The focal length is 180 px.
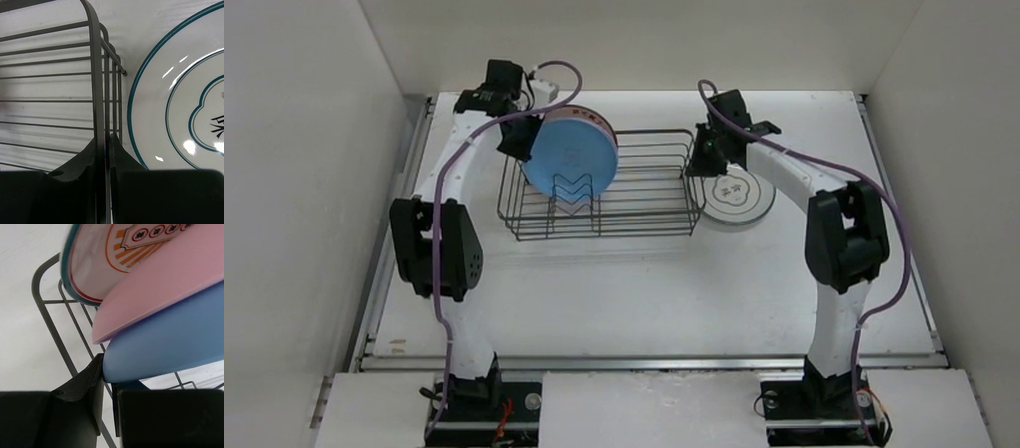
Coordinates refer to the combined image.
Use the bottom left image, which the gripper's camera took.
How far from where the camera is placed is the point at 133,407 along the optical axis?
3.2cm

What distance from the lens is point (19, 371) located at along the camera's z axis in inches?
13.06

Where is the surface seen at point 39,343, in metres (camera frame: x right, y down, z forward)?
(-0.121, 0.013, 0.304)

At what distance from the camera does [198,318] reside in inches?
2.76

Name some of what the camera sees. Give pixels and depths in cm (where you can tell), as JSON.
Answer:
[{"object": "blue plate", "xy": [188, 341], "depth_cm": 7.2}, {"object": "pink plate", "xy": [174, 280]}]

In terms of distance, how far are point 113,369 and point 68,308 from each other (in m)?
0.199

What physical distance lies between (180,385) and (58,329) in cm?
21.9

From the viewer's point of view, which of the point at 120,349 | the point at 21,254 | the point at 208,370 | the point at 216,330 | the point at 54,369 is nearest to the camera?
the point at 216,330

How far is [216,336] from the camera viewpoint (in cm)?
6.6

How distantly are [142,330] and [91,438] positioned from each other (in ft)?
0.174

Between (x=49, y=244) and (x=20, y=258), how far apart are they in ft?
0.163

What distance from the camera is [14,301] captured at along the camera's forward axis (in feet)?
0.927

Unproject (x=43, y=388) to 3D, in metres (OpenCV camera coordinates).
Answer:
(-0.126, 0.099, 0.339)

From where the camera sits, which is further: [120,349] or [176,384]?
[176,384]

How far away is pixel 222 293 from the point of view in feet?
0.215

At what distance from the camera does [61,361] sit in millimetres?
311

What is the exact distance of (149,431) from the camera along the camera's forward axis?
1.15 inches

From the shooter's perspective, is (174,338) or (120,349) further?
(120,349)
